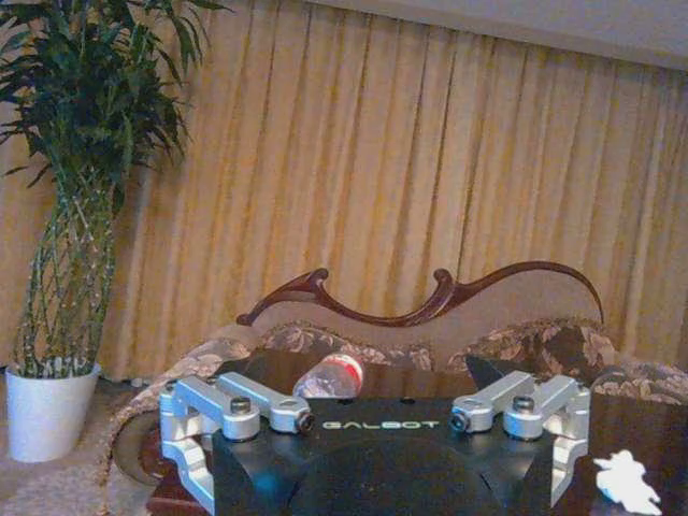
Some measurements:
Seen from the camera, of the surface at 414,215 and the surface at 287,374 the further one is the surface at 414,215.
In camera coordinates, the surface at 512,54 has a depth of 2.5m.
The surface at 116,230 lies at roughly 2.3m from the camera.
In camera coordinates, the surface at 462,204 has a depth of 2.5m.
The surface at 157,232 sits 2.4m from the camera.
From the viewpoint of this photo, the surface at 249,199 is 2.4m away.
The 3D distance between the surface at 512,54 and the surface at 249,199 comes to 1.8m.
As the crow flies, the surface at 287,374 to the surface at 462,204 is 2.0m.
